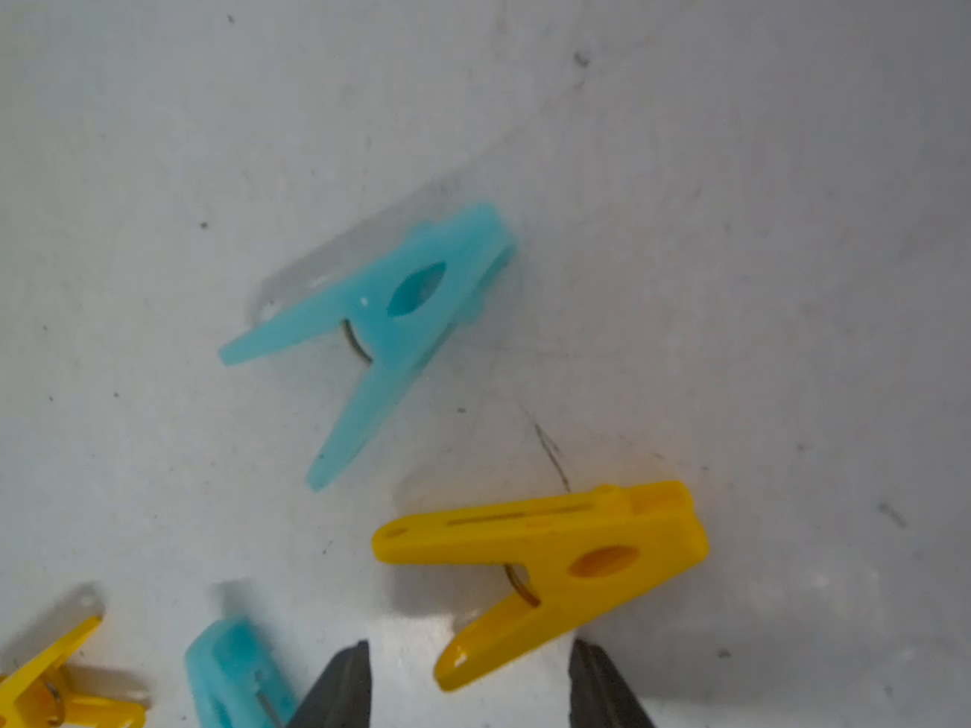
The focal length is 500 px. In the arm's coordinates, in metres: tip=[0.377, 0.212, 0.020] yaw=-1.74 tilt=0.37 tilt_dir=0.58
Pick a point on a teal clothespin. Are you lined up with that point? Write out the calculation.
Teal clothespin: pixel (416, 292)
Where the gripper would land: (477, 673)
Offset right in the image ≈ -0.009 m
Offset up in the image ≈ 0.066 m
Image right, in the arm's axes = (cos(yaw), sin(yaw)) = (cos(-1.74), sin(-1.74)) = (-0.168, -0.986)
Image up, in the arm's axes = (-sin(yaw), cos(yaw)) = (0.986, -0.168)
Move = offset right * image right + offset up * image up = -0.009 * (-0.168, -0.986) + 0.066 * (0.986, -0.168) = (0.067, -0.002) m
Goal = tip + move = (0.377, 0.212) + (0.067, -0.002) = (0.444, 0.210) m
Distance to move = sqrt(0.067^2 + (-0.002)^2) = 0.067 m
Lined up (within 0.02 m)? 0.067 >= 0.02, so no
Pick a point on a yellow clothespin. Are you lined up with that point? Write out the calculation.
Yellow clothespin: pixel (29, 711)
Where the gripper would land: (477, 673)
Offset right in the image ≈ -0.118 m
Offset up in the image ≈ -0.034 m
Image right, in the arm's axes = (cos(yaw), sin(yaw)) = (cos(-1.74), sin(-1.74)) = (-0.168, -0.986)
Image up, in the arm's axes = (-sin(yaw), cos(yaw)) = (0.986, -0.168)
Move = offset right * image right + offset up * image up = -0.118 * (-0.168, -0.986) + (-0.034) * (0.986, -0.168) = (-0.014, 0.122) m
Goal = tip + move = (0.377, 0.212) + (-0.014, 0.122) = (0.363, 0.334) m
Distance to move = sqrt((-0.014)^2 + 0.122^2) = 0.123 m
Lined up (within 0.02 m)? 0.123 >= 0.02, so no
